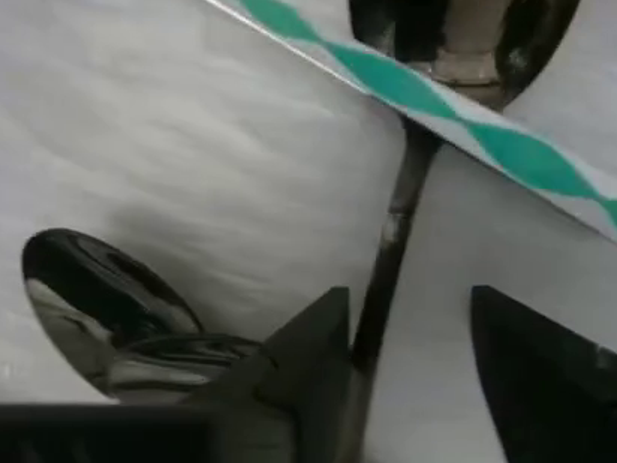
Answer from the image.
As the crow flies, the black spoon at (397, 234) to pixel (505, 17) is 5.0 cm.
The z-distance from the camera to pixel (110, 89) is 11.9 cm.
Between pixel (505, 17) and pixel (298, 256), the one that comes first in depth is pixel (505, 17).
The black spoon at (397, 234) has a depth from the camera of 10.9 cm.
